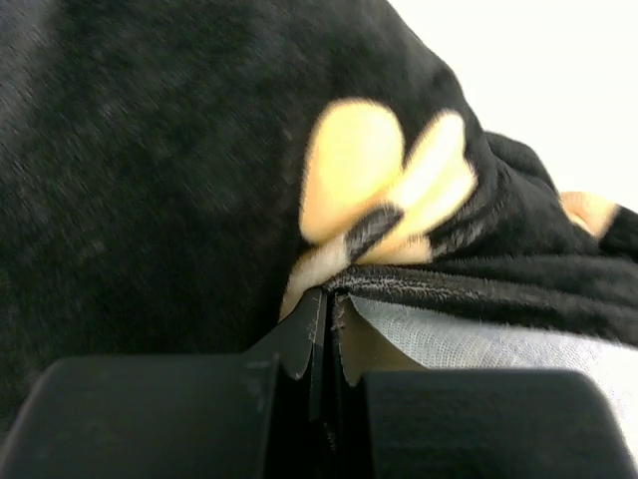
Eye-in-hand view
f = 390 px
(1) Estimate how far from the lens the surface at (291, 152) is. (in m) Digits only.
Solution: 0.117
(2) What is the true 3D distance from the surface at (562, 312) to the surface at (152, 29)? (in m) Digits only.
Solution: 0.152
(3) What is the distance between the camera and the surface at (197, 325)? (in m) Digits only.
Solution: 0.111
